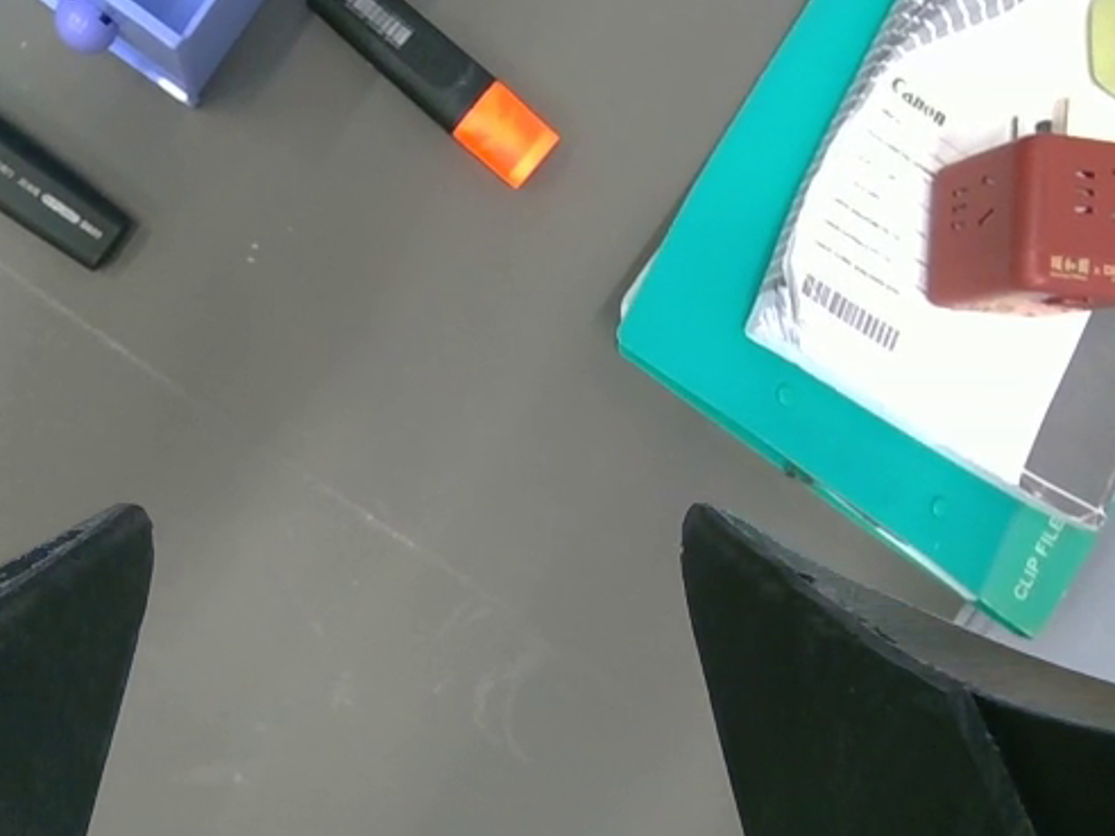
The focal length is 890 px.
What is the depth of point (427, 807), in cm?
36.5
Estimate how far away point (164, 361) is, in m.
0.336
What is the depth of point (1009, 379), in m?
0.370
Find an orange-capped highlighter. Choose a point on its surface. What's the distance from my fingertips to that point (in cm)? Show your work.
Where the fingertips would meet: at (414, 526), depth: about 14.9 cm
Orange-capped highlighter: at (395, 37), depth: about 32.7 cm
Ahead = object depth - fingertip depth = 32.7 - 14.9 = 17.8 cm
Right of the fingertips: about -1.2 cm
Down from the fingertips: about -15.6 cm
Straight-line distance = sqrt(ahead^2 + right^2 + down^2) = sqrt(17.8^2 + (-1.2)^2 + (-15.6)^2) = 23.7 cm
